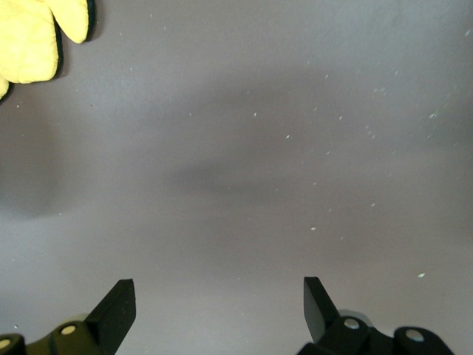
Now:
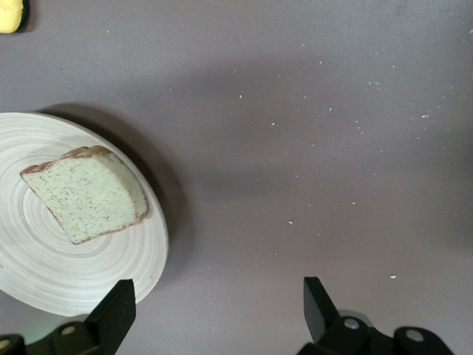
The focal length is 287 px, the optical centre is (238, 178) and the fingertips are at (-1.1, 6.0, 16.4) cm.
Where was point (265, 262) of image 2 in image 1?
[291, 270]
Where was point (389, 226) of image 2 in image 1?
[411, 225]
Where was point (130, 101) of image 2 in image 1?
[154, 128]
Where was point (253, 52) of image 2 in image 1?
[263, 74]
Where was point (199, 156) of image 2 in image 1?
[221, 173]
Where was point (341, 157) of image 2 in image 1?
[356, 161]
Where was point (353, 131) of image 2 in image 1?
[365, 136]
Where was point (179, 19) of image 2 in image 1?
[193, 51]
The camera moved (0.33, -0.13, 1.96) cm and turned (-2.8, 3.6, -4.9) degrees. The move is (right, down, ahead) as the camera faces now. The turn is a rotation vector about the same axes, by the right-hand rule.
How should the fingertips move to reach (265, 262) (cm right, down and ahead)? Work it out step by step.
In image 1: (291, 270)
Lens distortion: small
Without the rotation = (291, 270) rotated by (2.8, -3.6, 4.9) degrees = (265, 257)
Disparity in y = 257 - 262 = -5 px, too small to triangulate
Depth by eye: about 37.1 cm
Right of the camera = (x - centre x) * depth / focal length = (265 - 238) * 37.1 / 287 = 3.5 cm
Down from the camera = (y - centre y) * depth / focal length = (262 - 178) * 37.1 / 287 = 10.9 cm
Offset = (right, down, depth) - fingertips = (3.5, 10.9, 37.1) - (-1.1, 6.0, 16.4) = (4.6, 4.9, 20.7) cm
If I closed now, would that point be between the fingertips? no
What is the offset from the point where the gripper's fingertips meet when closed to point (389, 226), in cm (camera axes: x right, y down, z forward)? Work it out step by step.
In image 1: (411, 225)
Lens distortion: small
Without the rotation = (411, 225) rotated by (2.8, -3.6, 4.9) degrees = (382, 223)
Disparity in x = 382 - 389 = -7 px, too small to triangulate
Depth by eye: about 31.2 cm
Right of the camera: about 16.6 cm
Down from the camera: about 5.3 cm
Offset = (right, down, depth) - fingertips = (16.6, 5.3, 31.2) - (-1.1, 6.0, 16.4) = (17.7, -0.7, 14.8) cm
If I closed now, would that point be between the fingertips? no
